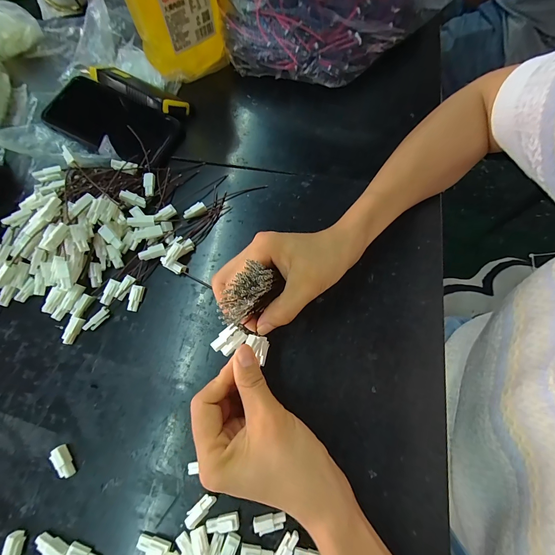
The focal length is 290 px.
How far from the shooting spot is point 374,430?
0.819ft

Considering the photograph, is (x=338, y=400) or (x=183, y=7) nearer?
(x=338, y=400)

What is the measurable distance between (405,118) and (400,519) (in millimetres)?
414

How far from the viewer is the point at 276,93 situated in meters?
0.367

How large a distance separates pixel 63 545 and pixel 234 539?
0.440ft

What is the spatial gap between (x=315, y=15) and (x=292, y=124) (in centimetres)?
11.4

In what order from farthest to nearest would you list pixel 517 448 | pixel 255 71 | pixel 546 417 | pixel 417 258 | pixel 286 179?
1. pixel 255 71
2. pixel 286 179
3. pixel 417 258
4. pixel 517 448
5. pixel 546 417

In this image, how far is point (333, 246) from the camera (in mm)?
235

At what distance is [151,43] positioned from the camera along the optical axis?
0.334 metres

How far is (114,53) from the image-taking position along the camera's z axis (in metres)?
0.367

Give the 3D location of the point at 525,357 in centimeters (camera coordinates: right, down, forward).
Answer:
(20.3, 6.6, 23.6)

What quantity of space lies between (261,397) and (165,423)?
0.116m

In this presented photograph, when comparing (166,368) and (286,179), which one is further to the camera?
(286,179)

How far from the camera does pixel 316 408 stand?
0.837 feet

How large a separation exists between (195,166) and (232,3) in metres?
0.183

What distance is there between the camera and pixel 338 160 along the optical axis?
333 mm

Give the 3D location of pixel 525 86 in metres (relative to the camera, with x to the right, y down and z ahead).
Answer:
(0.205, -0.158, 0.238)

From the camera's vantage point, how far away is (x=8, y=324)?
280 mm

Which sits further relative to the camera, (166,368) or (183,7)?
(183,7)

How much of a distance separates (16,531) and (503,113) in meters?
0.534

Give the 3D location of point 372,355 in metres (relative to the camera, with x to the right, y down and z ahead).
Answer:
(0.088, 0.073, 0.267)

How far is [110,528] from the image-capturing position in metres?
0.229

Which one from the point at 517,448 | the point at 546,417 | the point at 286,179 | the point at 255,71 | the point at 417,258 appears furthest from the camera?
the point at 255,71
